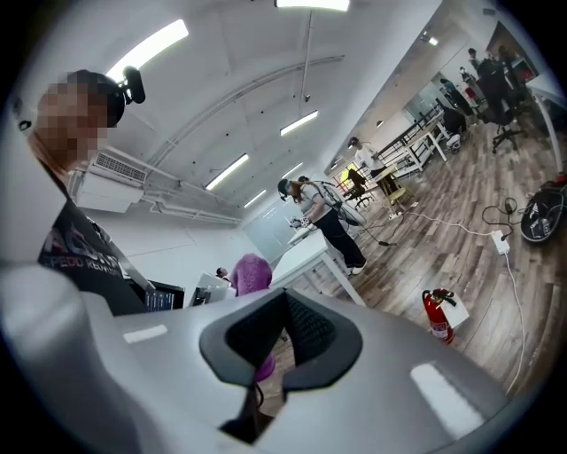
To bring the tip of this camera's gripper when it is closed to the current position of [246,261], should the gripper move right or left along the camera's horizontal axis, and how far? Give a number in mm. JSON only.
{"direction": "left", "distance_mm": 39}

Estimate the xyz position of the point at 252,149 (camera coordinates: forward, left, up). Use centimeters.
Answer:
(384.0, 108.1, 234.7)

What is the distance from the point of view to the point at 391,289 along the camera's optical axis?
92.2cm

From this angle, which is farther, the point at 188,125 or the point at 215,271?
the point at 215,271

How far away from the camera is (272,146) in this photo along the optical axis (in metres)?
4.363

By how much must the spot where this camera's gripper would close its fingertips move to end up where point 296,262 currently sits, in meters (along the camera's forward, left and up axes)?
(0.888, -0.078, -0.248)

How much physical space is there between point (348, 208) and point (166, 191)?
344.8 cm

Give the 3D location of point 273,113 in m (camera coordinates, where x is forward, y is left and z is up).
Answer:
(2.932, 0.366, 2.924)

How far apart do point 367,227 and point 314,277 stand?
1.402 metres

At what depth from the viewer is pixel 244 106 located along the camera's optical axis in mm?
2267

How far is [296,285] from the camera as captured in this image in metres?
2.383

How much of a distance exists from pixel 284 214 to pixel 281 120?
345.3 cm

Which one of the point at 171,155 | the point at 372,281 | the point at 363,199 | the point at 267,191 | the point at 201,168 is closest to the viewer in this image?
the point at 372,281

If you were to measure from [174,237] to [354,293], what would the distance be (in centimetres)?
333.9

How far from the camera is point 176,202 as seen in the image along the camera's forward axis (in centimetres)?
278.0

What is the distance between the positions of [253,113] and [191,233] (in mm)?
3380

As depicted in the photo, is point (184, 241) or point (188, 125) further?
point (184, 241)

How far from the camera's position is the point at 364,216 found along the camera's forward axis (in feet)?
9.749

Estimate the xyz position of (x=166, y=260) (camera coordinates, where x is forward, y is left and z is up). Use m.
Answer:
(1.850, 2.152, -0.653)

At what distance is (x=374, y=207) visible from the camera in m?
2.956

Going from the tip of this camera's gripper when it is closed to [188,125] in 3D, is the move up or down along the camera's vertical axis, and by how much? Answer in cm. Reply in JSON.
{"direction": "up", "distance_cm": 165.8}

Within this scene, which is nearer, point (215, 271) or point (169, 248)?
point (169, 248)

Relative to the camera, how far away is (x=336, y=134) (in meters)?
4.316

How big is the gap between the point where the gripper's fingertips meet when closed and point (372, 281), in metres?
1.497

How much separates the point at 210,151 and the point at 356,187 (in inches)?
162.17

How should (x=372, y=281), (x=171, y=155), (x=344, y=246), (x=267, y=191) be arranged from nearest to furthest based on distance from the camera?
(x=372, y=281)
(x=344, y=246)
(x=171, y=155)
(x=267, y=191)

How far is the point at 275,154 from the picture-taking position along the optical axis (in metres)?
4.967
